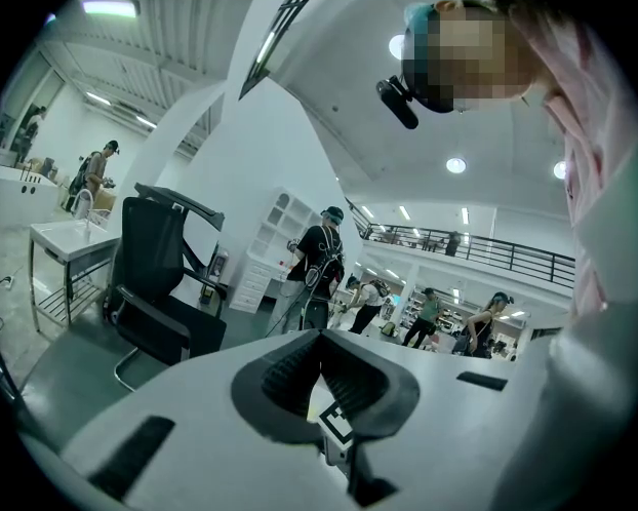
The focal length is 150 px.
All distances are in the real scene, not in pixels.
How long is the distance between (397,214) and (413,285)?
424.1 cm

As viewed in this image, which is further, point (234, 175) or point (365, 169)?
point (365, 169)

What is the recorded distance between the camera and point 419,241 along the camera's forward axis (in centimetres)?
522.9

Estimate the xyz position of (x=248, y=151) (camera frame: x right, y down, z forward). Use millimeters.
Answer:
(-1086, -1614, 1991)

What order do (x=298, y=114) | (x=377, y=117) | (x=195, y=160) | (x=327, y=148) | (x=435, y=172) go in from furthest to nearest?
(x=327, y=148), (x=435, y=172), (x=377, y=117), (x=298, y=114), (x=195, y=160)

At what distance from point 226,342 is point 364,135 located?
6.841 m

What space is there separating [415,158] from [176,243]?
21.867ft

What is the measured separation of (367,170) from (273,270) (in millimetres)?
6442

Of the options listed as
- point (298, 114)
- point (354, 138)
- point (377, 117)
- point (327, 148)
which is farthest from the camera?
point (327, 148)

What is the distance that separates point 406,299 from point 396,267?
5.634ft

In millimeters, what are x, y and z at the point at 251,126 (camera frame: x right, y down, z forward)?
(-1060, -2041, 1893)

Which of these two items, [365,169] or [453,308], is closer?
[453,308]

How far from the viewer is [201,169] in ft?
5.555

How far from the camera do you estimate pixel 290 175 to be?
2467mm

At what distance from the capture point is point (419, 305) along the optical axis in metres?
4.409

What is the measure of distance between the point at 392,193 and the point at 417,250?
3.412 meters

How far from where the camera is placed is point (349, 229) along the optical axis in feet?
11.809

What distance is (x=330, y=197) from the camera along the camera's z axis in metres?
3.054

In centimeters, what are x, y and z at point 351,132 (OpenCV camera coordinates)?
(124.0, -468.4, 489.5)

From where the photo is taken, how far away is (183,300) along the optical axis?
863mm

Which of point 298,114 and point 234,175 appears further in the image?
point 298,114

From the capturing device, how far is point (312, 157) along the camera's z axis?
8.585ft

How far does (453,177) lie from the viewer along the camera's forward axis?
4.085 meters
